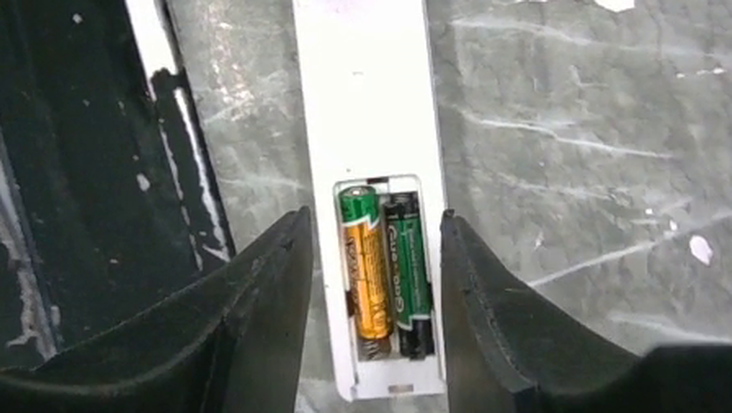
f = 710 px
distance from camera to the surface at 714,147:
0.20 metres
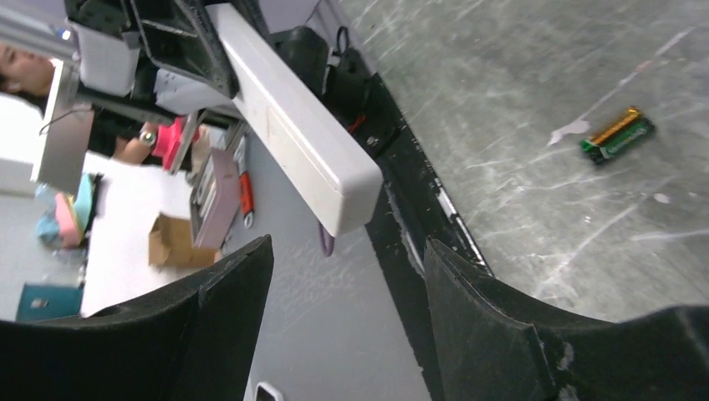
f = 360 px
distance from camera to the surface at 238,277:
0.11 metres
